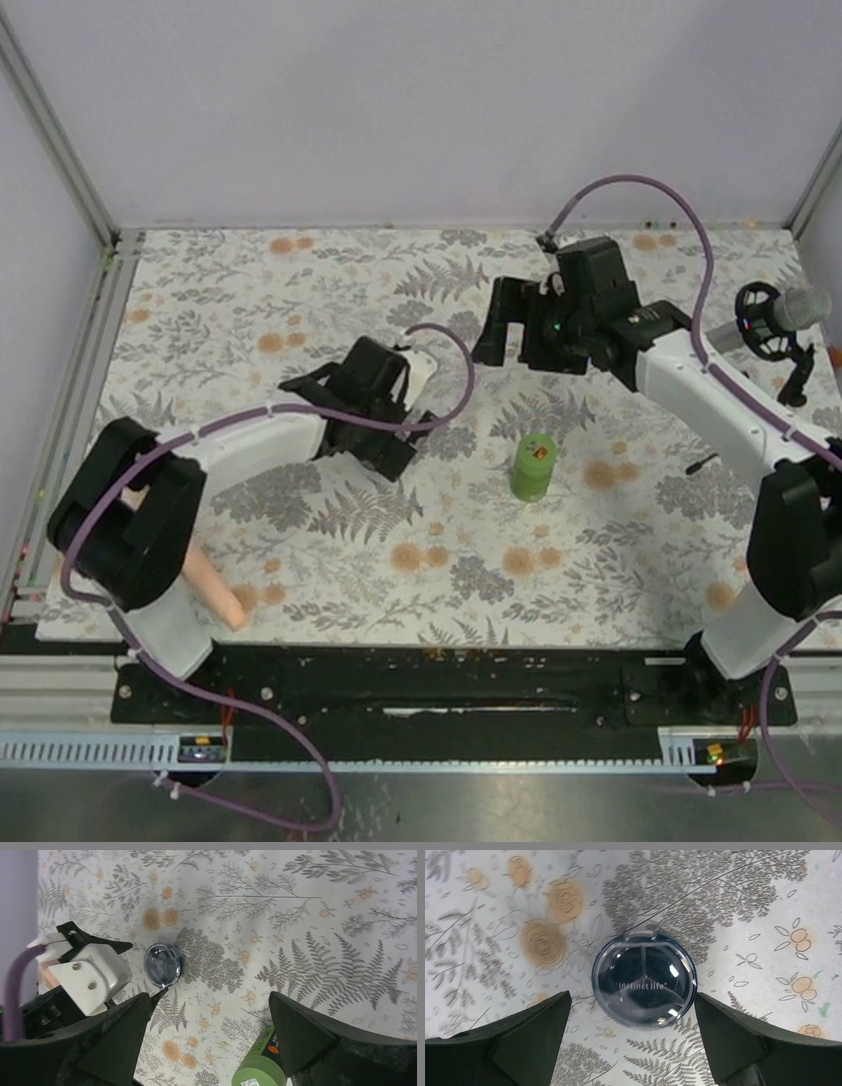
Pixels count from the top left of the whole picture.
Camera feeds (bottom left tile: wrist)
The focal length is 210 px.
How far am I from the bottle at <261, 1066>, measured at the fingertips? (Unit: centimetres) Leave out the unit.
10.2

